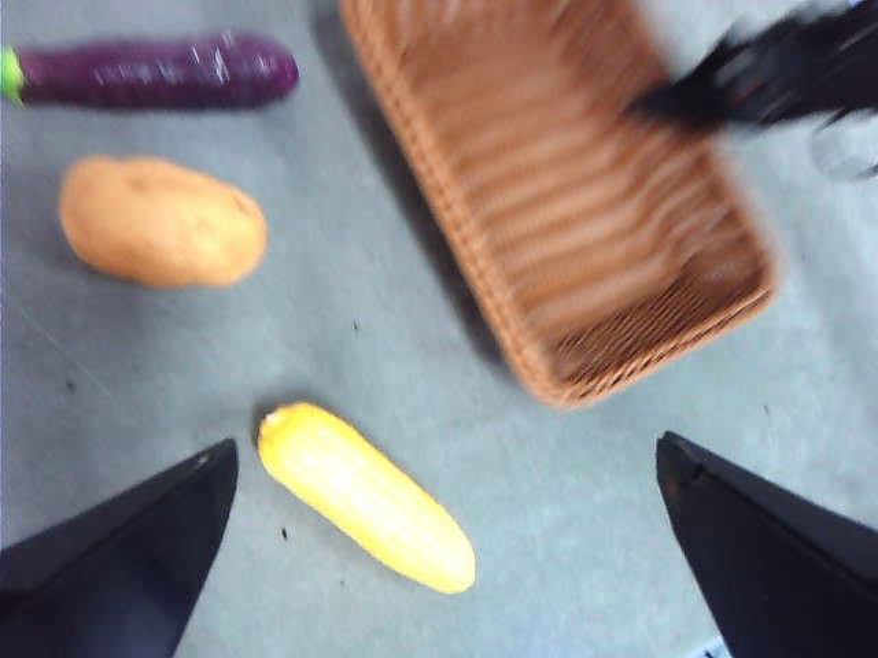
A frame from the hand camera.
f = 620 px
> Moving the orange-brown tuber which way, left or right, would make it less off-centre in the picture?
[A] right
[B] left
A
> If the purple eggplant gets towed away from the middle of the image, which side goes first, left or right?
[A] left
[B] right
A
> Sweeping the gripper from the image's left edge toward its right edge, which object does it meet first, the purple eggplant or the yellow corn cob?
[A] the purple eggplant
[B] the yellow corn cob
A
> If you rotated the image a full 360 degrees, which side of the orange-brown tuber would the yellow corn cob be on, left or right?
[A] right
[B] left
A
